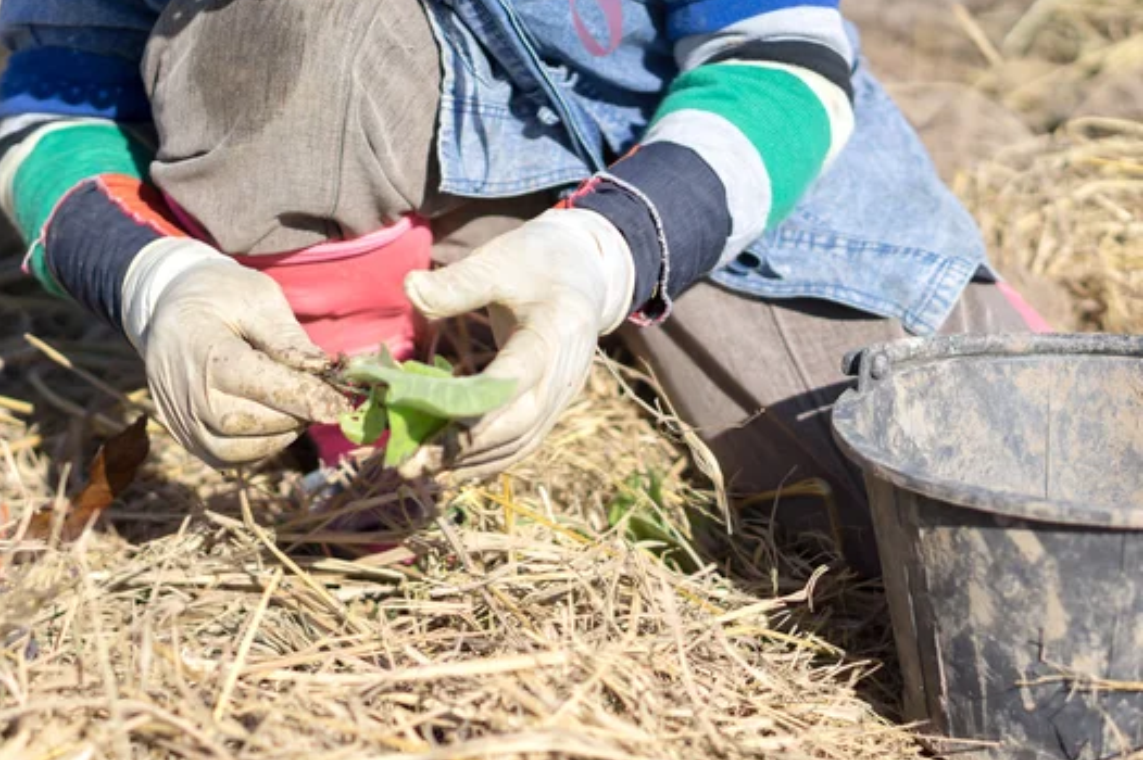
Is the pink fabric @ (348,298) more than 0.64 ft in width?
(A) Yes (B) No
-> B
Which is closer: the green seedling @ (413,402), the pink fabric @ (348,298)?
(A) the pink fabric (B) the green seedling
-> B
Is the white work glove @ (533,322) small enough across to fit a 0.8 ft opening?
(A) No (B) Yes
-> B
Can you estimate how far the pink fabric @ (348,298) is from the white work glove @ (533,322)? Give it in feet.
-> 1 ft.
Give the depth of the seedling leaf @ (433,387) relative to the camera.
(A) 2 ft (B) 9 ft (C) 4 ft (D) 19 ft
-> C
